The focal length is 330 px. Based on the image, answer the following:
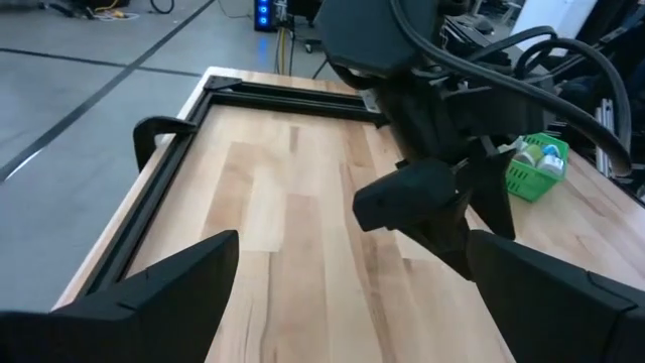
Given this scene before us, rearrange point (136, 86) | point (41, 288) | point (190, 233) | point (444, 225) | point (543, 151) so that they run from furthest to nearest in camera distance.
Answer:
point (136, 86)
point (41, 288)
point (543, 151)
point (190, 233)
point (444, 225)

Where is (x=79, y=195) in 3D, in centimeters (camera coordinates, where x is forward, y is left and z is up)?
(146.8, 111.9, -4.8)

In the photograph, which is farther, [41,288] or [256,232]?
[41,288]

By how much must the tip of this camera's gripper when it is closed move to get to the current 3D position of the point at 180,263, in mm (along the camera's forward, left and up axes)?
(-31, 45, 0)

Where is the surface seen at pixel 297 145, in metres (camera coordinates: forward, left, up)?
(0.515, 0.043, 0.061)

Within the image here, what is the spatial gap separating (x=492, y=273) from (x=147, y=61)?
3.253 m

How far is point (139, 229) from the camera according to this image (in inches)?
12.55

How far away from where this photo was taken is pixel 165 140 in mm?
445

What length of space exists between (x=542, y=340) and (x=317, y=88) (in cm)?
64.9

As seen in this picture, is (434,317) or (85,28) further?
(85,28)

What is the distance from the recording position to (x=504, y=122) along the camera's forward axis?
21.8 centimetres

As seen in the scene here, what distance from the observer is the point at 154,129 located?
17.27 inches

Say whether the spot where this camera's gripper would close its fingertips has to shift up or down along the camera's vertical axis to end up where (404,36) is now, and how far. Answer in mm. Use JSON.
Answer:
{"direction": "up", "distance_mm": 94}

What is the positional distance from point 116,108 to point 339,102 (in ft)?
6.689

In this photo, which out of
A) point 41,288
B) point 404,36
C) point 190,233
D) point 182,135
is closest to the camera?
point 404,36

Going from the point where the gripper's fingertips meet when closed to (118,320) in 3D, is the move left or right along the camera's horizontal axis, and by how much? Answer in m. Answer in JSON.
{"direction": "left", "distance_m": 0.045}

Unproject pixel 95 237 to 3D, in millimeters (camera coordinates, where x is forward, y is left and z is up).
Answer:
(1308, 931, -214)

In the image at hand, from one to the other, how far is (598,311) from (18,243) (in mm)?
1708

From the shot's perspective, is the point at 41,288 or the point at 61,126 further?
the point at 61,126

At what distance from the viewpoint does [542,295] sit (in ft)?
0.244

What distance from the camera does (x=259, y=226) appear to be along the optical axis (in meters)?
0.368

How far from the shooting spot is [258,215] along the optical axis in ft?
1.249

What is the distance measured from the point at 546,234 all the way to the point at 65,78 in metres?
2.956

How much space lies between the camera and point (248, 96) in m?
0.585

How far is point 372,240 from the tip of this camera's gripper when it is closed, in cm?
27.6

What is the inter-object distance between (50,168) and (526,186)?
6.461ft

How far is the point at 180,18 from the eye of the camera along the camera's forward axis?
3.793 meters
